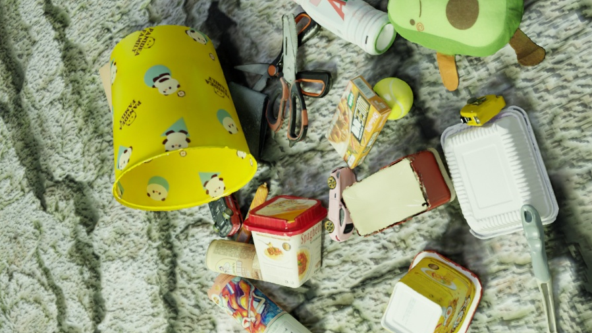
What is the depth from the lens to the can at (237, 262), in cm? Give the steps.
Edges: (206, 254), (259, 263)
True span across the line of sight ≈ 9.5 cm
Span in the image = √((259 − 206)² + (263 − 254)²) = 54 px
Focal length ≈ 600 px
Depth = focal length × true span ÷ span in the image = 600 × 9.5 ÷ 54 = 105.6 cm
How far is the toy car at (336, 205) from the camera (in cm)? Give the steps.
Edges: (342, 167), (338, 241)
True span across the line of sight ≈ 12.1 cm
Span in the image = √((342 − 338)² + (241 − 167)²) = 74 px
Depth = focal length × true span ÷ span in the image = 600 × 12.1 ÷ 74 = 98.1 cm
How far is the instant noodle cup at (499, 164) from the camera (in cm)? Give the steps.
Edges: (507, 107), (546, 225)
True span across the line of sight ≈ 17.6 cm
Span in the image = √((546 − 507)² + (225 − 107)²) = 124 px
Depth = focal length × true span ÷ span in the image = 600 × 17.6 ÷ 124 = 85.2 cm
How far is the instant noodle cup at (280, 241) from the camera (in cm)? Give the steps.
Edges: (285, 194), (285, 286)
True span across the line of sight ≈ 15.3 cm
Span in the image = 286 − 194 = 92 px
Depth = focal length × true span ÷ span in the image = 600 × 15.3 ÷ 92 = 99.8 cm
